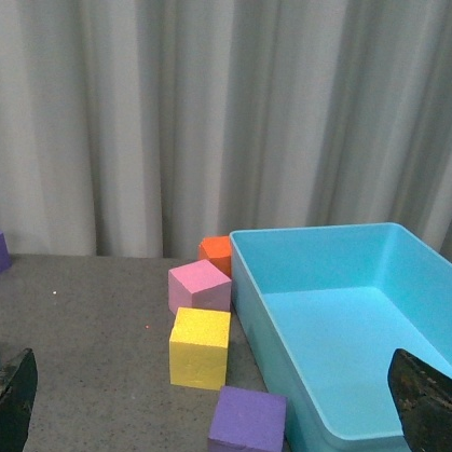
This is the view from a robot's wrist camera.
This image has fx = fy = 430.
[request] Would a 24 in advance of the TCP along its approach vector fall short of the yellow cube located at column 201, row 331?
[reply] No
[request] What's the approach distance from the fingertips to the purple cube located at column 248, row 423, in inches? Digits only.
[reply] 6.2
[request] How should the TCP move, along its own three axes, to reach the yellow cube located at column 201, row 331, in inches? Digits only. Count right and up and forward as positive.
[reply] [0.9, -8.1, 10.4]
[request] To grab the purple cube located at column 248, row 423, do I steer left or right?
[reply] right
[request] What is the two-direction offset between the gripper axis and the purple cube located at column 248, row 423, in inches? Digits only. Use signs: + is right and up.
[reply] [2.2, -8.3]
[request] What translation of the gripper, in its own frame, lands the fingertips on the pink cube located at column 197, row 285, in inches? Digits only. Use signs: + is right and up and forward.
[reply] [1.0, -8.2, 14.0]
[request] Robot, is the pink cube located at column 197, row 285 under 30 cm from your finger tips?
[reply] No
